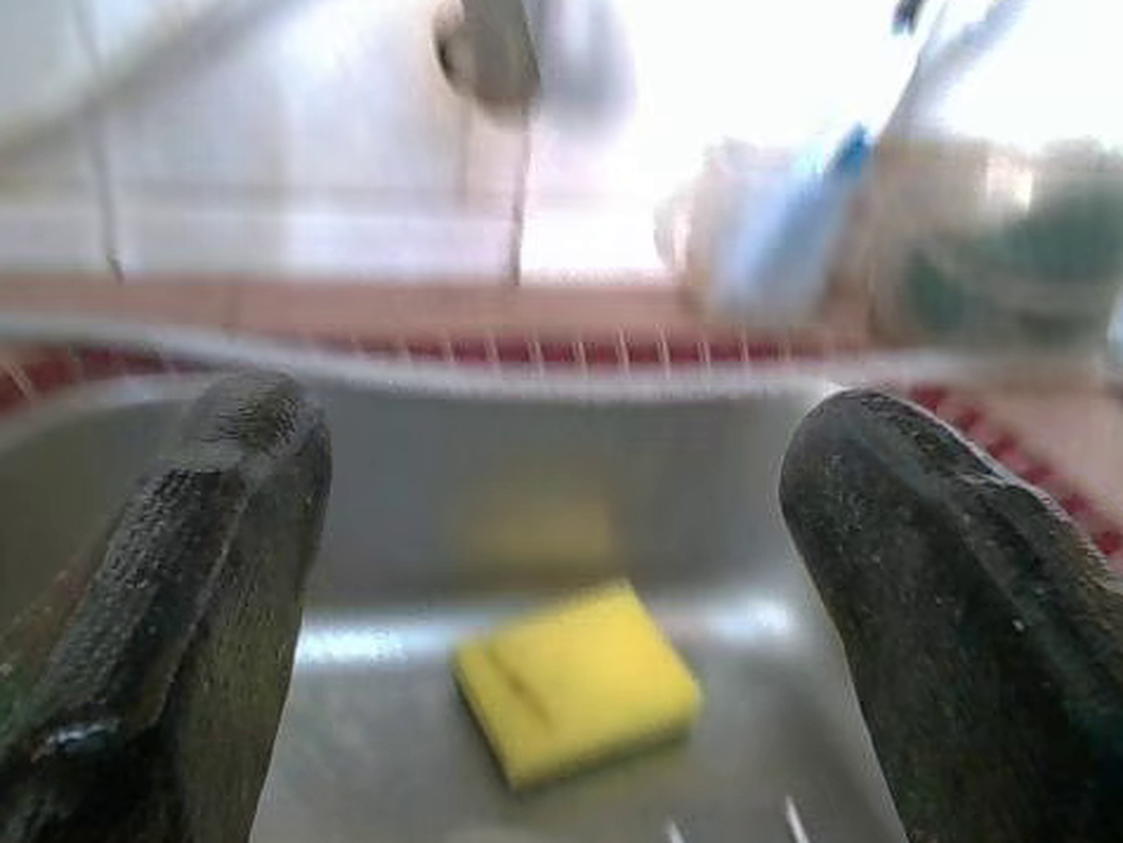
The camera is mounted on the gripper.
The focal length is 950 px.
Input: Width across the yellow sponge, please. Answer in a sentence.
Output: Width-wise, the yellow sponge comes in at 10.0 centimetres.
